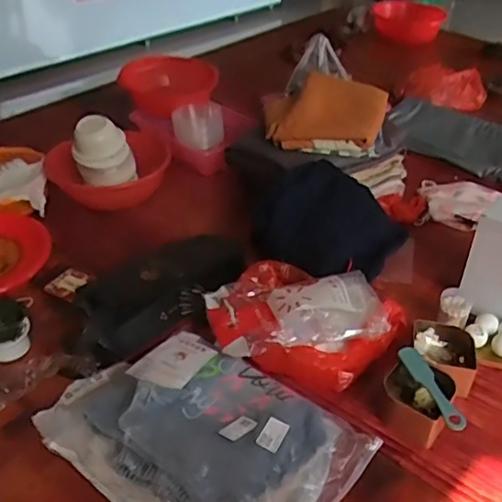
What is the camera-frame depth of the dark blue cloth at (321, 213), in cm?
111.1
